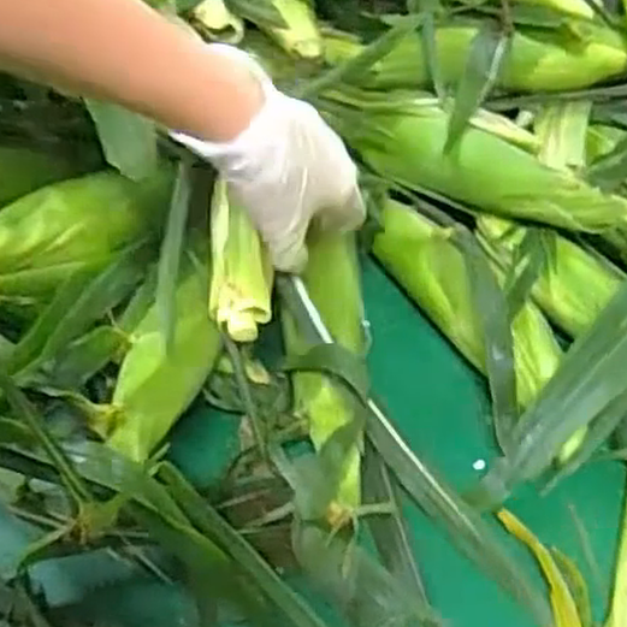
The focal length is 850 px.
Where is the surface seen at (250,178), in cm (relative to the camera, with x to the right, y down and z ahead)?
(-3.1, -7.2, 47.5)

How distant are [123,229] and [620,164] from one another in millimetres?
353

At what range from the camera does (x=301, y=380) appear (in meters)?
0.566

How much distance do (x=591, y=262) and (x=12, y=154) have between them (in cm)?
40.5

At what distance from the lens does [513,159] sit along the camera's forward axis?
62.4 centimetres

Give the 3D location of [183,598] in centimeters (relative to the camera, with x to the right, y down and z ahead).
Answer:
(-8.0, 17.9, 53.4)

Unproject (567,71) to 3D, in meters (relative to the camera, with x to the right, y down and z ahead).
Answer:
(0.205, -0.193, 0.673)

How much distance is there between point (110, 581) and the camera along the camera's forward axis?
541mm

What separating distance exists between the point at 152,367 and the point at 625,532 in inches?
12.28

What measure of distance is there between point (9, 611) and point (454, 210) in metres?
0.414

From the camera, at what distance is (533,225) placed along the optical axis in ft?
2.026

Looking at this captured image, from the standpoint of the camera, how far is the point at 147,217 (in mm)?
605

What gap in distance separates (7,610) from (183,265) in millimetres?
235

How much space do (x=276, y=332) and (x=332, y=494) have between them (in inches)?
4.81

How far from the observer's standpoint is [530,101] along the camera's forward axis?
27.02 inches

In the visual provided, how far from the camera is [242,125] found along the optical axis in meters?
0.445

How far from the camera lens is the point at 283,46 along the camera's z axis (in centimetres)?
64.4

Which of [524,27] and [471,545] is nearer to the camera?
[471,545]

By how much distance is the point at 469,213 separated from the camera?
65.6 cm
